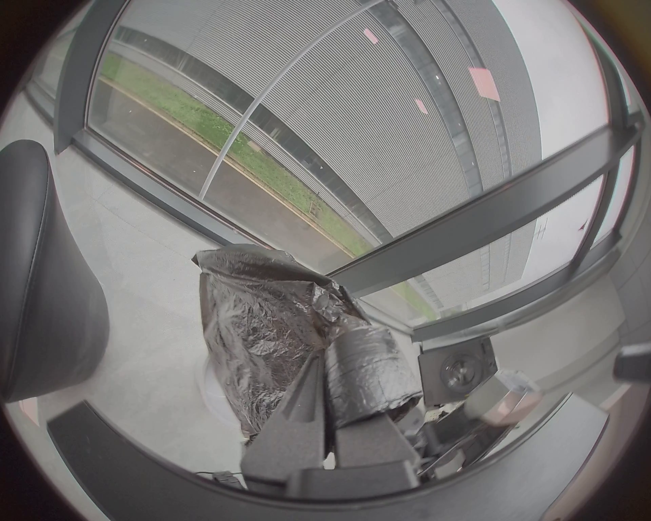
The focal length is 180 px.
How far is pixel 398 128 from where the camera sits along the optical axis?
1.209 feet

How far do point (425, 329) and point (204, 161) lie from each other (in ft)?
7.015

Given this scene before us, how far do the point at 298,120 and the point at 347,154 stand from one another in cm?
15.9

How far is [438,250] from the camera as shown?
55.1 cm

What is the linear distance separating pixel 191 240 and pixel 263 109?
0.508m

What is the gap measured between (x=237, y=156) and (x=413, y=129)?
0.495m

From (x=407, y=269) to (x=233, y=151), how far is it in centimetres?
69.1

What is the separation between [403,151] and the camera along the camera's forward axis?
16.47 inches

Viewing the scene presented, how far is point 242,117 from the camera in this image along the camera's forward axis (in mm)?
349

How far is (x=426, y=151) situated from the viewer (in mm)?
408

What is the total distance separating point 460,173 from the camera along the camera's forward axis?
43.6 cm

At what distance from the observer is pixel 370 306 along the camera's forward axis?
1.235 meters

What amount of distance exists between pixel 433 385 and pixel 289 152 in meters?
2.229

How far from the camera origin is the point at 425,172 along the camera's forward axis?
46.1cm

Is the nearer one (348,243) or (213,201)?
(213,201)

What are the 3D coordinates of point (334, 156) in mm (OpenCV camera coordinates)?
(25, -290, 448)

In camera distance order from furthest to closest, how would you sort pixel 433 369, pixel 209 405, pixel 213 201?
pixel 433 369, pixel 213 201, pixel 209 405

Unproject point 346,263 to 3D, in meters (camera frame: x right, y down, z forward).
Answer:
(0.098, 0.009, 0.840)

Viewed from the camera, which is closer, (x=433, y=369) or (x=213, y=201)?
(x=213, y=201)

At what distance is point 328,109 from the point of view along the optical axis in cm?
34.4

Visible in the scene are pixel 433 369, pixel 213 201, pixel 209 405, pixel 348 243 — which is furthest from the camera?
pixel 433 369

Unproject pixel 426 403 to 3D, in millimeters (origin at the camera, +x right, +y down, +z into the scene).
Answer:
(1053, 1497, 1381)
